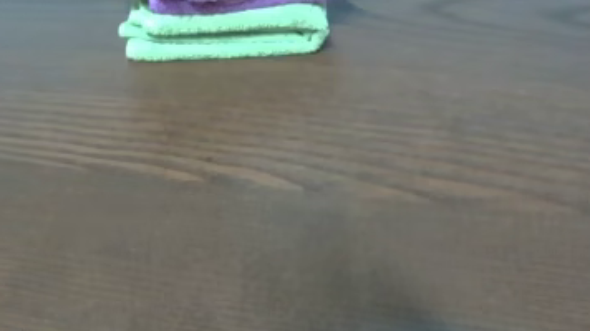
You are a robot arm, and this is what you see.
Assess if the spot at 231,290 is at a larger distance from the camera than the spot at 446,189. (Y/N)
N

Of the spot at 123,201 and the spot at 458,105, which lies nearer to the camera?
The spot at 123,201

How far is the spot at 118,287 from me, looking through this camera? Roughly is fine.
Roughly 269 mm

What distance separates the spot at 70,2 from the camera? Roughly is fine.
Roughly 508 mm

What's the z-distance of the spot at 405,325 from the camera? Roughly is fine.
Roughly 255 mm

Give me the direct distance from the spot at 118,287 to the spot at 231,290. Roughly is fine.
Roughly 58 mm

